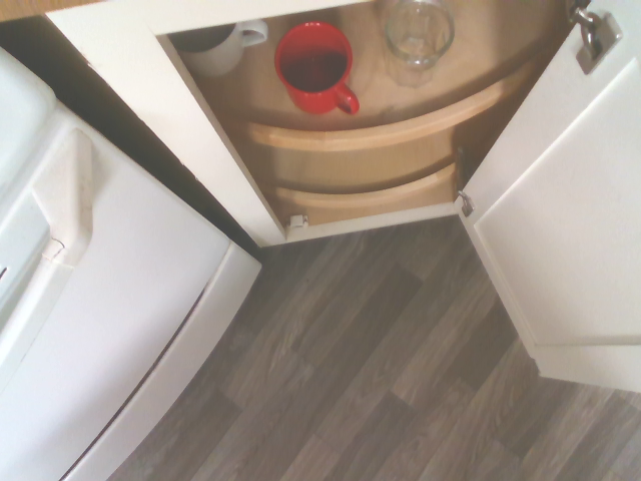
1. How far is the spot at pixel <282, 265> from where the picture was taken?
1.172 meters
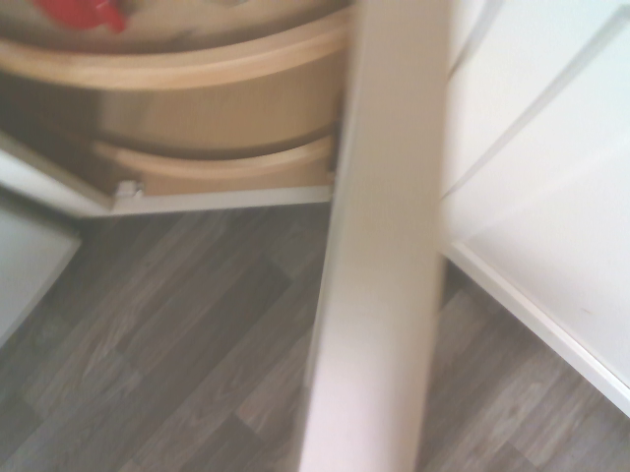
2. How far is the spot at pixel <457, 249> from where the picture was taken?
0.808 meters
